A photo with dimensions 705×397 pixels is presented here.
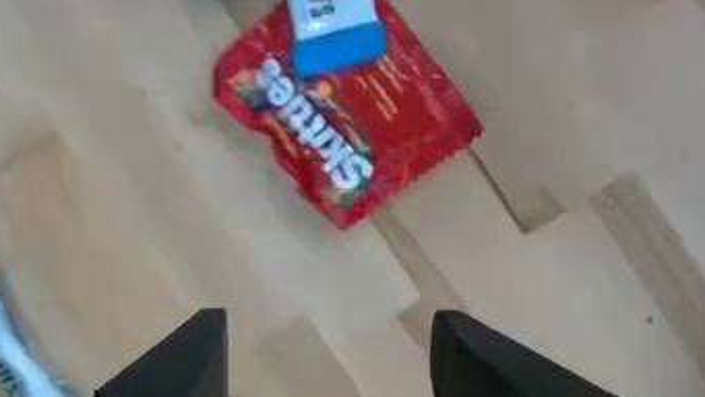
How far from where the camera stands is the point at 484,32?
0.25 metres

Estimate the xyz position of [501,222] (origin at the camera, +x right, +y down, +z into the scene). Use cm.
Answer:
(5.4, 0.9, 25.5)

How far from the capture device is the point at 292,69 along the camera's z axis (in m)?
0.25

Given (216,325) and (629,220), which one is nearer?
(216,325)

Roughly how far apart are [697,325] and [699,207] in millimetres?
43

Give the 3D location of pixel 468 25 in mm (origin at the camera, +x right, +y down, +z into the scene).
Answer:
(40, -61, 246)

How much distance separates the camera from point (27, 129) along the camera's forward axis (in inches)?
10.77

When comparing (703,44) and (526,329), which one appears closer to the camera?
(703,44)

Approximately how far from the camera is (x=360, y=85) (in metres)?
0.25

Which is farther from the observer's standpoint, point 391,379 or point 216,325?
point 391,379

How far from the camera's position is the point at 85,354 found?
0.938ft

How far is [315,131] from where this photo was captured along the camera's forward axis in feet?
0.82

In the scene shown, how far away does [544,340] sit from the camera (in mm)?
259

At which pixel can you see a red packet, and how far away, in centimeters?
(348, 104), 24.8 centimeters

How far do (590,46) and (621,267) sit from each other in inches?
3.12

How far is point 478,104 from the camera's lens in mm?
250

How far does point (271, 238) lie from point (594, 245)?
0.12 meters

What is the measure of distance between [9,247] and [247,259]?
110 millimetres
